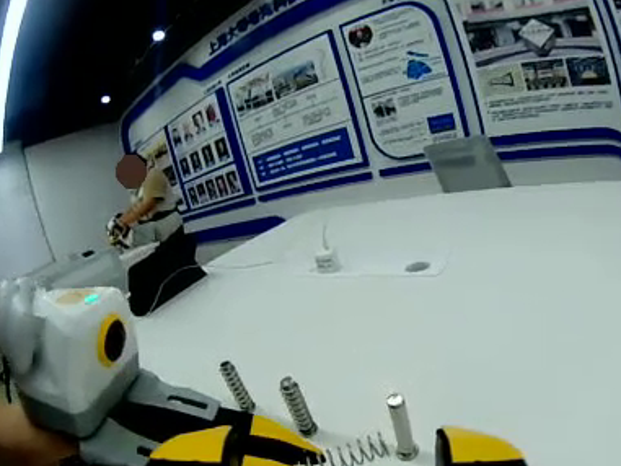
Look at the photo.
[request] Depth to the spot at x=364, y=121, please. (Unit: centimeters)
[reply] 235 centimeters, roughly.
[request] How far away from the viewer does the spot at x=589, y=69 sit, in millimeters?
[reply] 1324 millimeters, roughly.
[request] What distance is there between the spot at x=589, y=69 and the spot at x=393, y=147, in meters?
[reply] About 1.45 meters, straight-line.
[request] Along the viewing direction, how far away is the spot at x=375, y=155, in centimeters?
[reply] 241 centimeters from the camera.
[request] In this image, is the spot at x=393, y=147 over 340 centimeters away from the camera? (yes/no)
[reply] no
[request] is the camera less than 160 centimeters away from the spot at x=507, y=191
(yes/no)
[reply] yes
